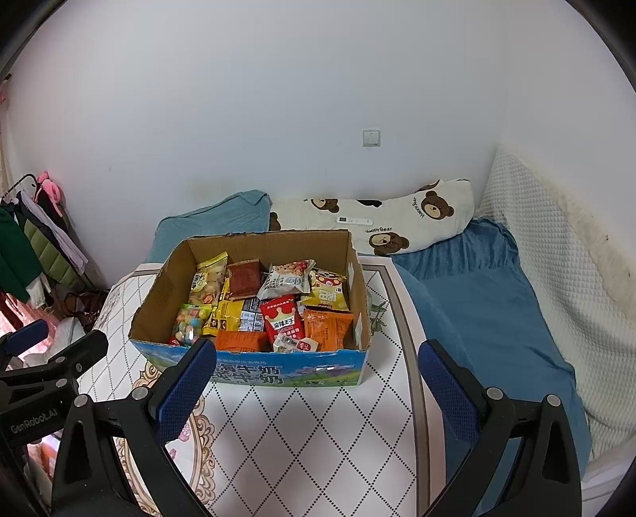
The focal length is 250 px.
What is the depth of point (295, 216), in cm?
116.1
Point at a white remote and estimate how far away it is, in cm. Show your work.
Location: (341, 219)
Edges: (336, 219), (372, 222)
Span in the image = √((372 − 336)² + (222 − 219)²) = 36 px
Real span ≈ 17.1 cm
Depth = focal length × real span ÷ span in the image = 250 × 17.1 ÷ 36 = 118.8 cm
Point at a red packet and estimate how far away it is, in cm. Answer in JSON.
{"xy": [281, 316], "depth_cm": 38.5}
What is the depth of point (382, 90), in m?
0.851
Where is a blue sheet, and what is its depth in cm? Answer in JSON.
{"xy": [243, 212], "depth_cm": 117.4}
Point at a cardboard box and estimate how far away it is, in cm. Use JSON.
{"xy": [332, 252], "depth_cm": 46.1}
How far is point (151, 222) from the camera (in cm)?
127.1
